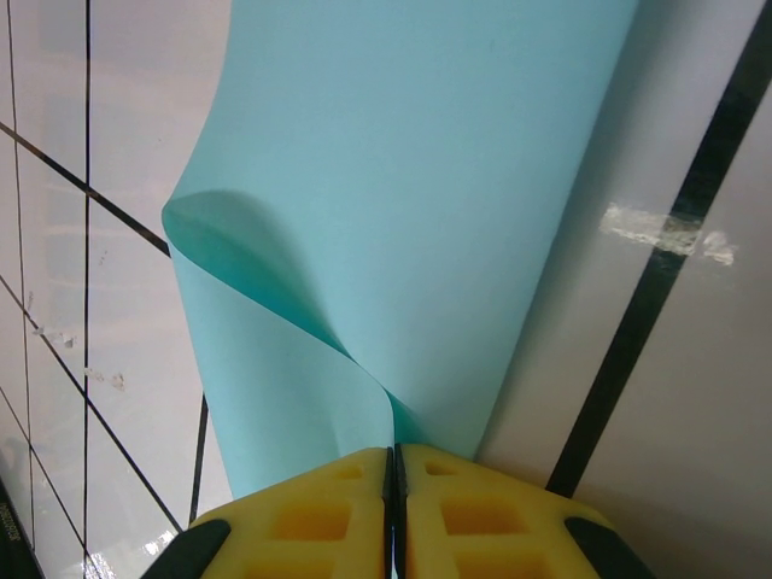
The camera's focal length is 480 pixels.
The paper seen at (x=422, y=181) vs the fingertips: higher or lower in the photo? higher
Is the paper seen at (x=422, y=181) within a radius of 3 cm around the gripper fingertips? no
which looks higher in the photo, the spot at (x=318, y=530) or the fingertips the fingertips
